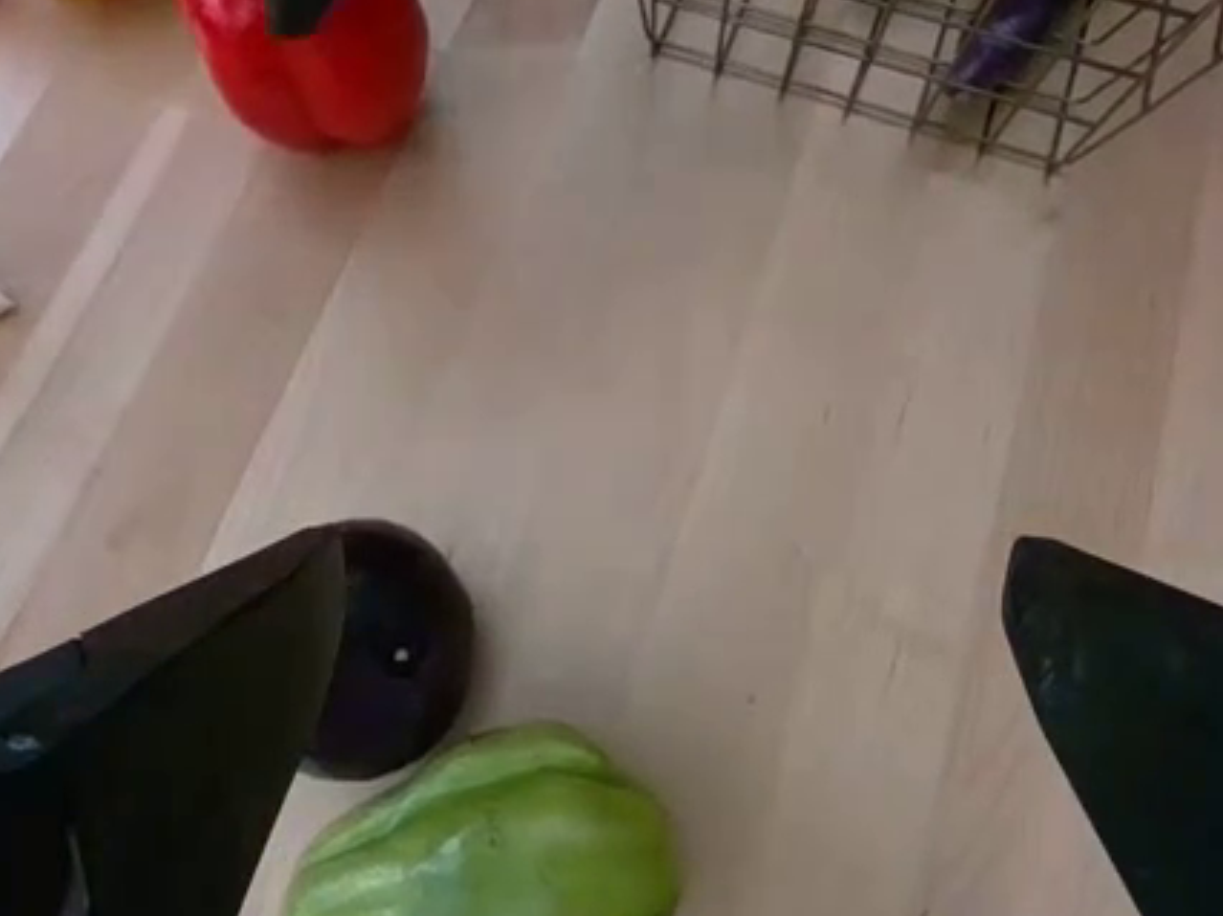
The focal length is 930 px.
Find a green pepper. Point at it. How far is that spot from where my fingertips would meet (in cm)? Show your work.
Where the fingertips would meet: at (657, 586), depth ≈ 11.0 cm
Green pepper: at (521, 839), depth ≈ 21.7 cm
Ahead = object depth - fingertip depth = 21.7 - 11.0 = 10.7 cm
Right of the fingertips ≈ -2.2 cm
Down from the fingertips ≈ 7.8 cm
Straight-line distance = sqrt(ahead^2 + right^2 + down^2) = sqrt(10.7^2 + (-2.2)^2 + 7.8^2) = 13.4 cm
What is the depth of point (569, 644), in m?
0.282
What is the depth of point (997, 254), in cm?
32.2
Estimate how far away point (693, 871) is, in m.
0.262
